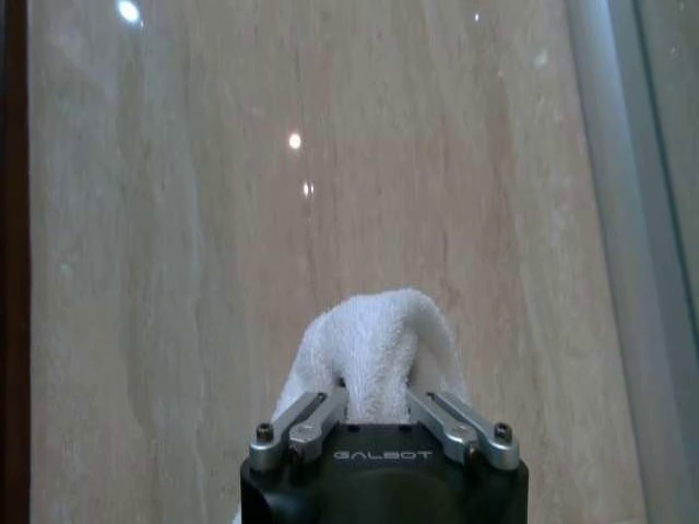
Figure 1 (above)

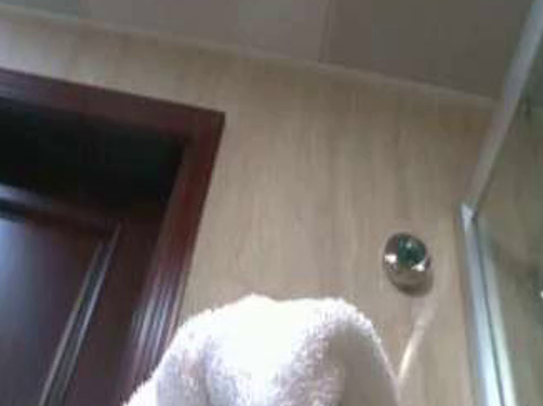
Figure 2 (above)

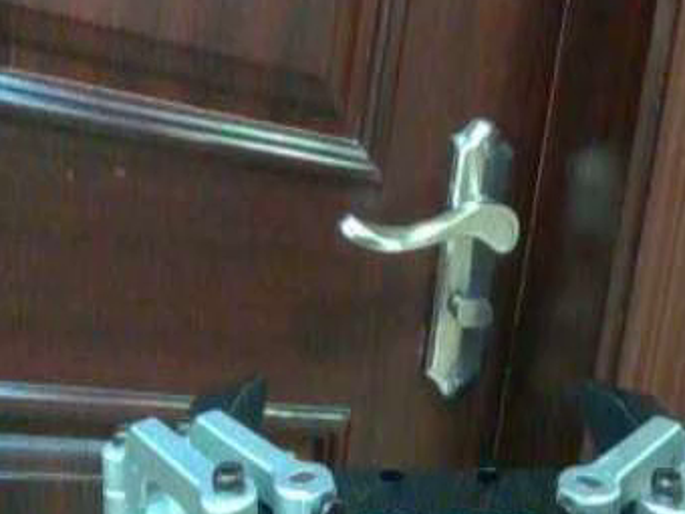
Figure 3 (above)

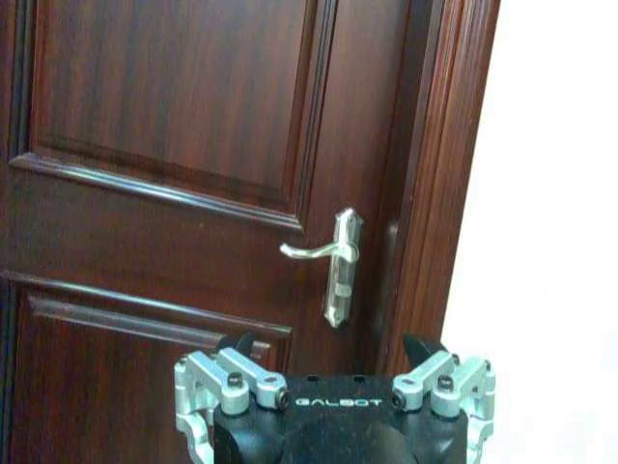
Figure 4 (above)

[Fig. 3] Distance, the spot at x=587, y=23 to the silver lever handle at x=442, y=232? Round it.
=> Approximately 14 cm.
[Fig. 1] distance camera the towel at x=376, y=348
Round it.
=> Approximately 19 cm.
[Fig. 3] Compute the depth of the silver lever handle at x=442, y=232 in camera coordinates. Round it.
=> Approximately 39 cm.
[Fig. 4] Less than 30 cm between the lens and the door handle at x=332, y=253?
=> Nope.
